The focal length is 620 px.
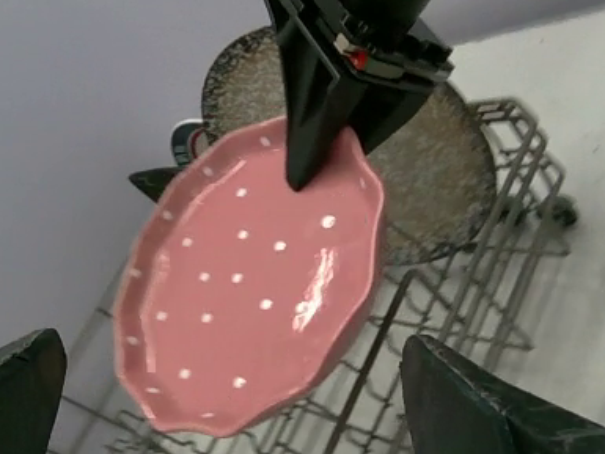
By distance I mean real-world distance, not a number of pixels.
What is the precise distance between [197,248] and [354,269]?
12.7cm

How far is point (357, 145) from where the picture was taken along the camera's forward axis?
1.088 feet

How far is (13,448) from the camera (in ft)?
0.369

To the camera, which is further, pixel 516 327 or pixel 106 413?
pixel 106 413

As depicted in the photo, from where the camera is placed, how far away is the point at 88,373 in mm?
704

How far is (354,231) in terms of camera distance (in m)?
0.320

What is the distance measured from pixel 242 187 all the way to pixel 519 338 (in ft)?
0.970

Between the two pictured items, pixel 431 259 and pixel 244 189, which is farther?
pixel 431 259

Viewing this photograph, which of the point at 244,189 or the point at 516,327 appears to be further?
the point at 516,327

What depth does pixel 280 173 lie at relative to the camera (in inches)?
14.76

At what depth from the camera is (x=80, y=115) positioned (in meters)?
0.697

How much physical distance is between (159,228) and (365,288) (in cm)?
17.7

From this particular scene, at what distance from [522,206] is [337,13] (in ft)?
1.142

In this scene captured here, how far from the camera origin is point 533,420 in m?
0.090

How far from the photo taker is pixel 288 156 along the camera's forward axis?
361mm

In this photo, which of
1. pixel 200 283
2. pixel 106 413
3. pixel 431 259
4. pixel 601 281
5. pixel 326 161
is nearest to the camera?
pixel 326 161

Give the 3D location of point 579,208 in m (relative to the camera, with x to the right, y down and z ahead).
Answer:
(0.250, -0.016, 0.582)

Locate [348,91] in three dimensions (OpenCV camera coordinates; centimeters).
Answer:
(2.2, -6.6, 31.5)

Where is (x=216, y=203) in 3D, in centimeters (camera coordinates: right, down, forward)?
(-5.6, -1.5, 40.1)

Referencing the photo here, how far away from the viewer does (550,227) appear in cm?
57.1

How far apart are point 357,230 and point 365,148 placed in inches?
2.34

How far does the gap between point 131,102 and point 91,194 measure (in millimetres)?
121

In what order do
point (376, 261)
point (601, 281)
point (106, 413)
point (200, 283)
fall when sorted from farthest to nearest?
point (106, 413), point (601, 281), point (200, 283), point (376, 261)
